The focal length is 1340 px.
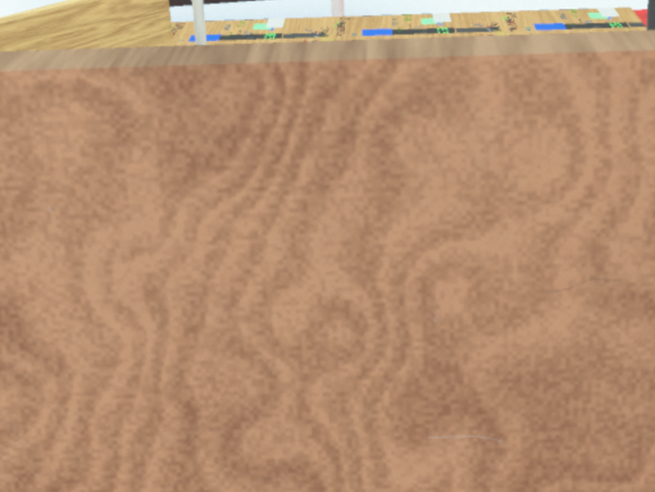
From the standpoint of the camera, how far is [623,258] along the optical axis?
349mm

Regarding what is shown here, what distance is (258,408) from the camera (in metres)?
0.370

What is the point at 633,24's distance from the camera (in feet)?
5.073

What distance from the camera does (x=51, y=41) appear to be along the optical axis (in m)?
0.870

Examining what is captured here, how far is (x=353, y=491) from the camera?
380mm

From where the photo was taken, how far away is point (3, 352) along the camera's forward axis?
366 mm

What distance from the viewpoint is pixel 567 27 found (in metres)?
1.548

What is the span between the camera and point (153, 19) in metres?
0.934
